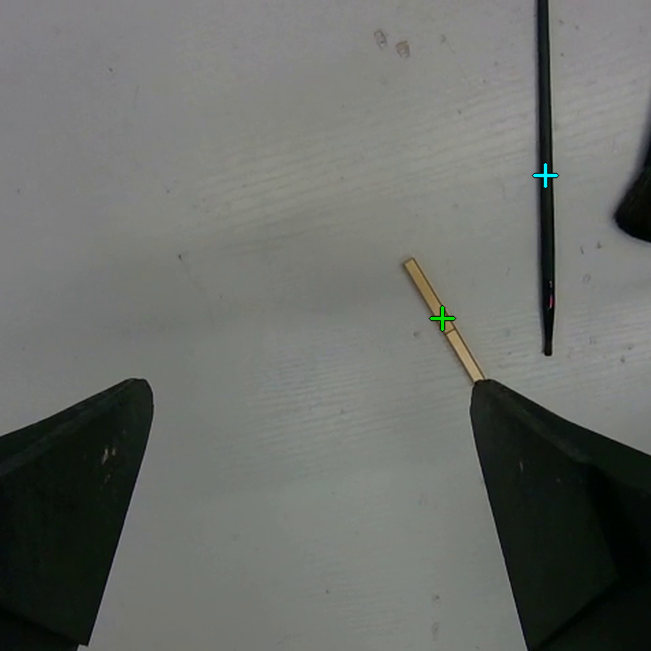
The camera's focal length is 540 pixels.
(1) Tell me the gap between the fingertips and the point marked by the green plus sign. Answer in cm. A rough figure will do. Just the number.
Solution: 13
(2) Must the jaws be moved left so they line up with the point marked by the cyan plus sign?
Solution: nope
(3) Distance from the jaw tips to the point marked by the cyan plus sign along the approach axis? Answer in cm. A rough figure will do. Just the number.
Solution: 13
